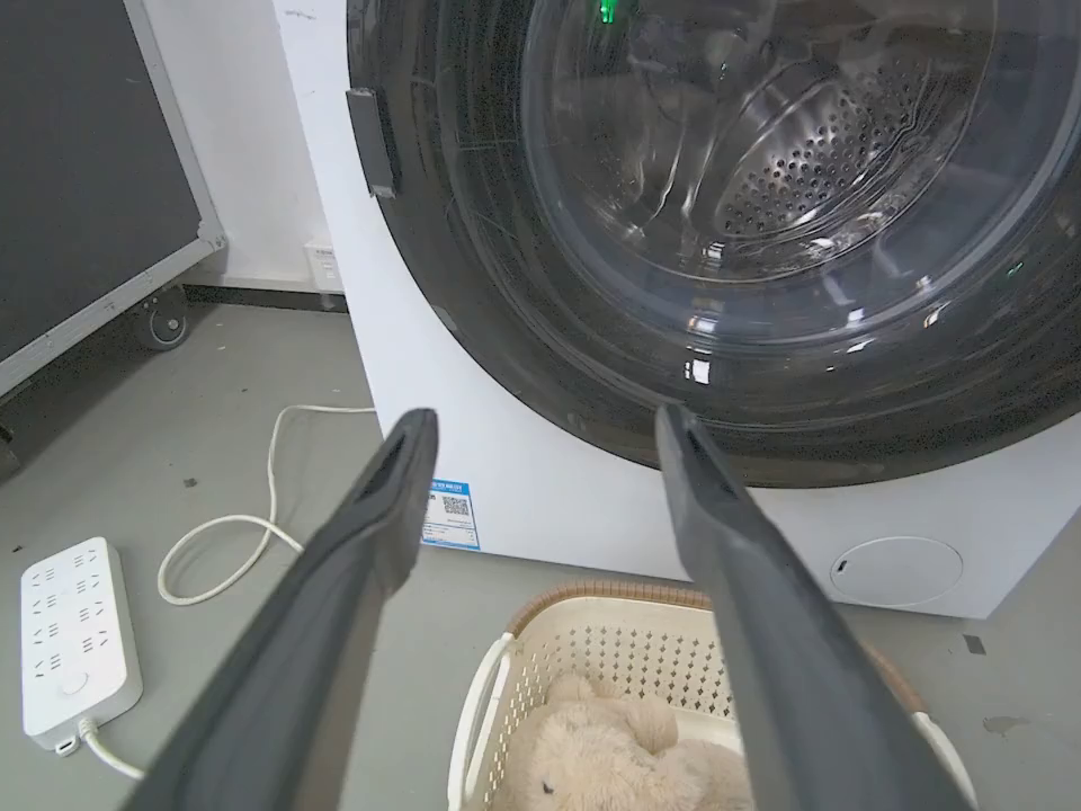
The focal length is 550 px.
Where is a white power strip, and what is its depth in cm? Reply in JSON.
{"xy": [79, 649], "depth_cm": 53.1}
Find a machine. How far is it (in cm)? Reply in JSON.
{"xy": [875, 223], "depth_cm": 36.3}
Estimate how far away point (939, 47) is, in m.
0.301
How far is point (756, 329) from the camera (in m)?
0.399
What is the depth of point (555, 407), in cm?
41.0
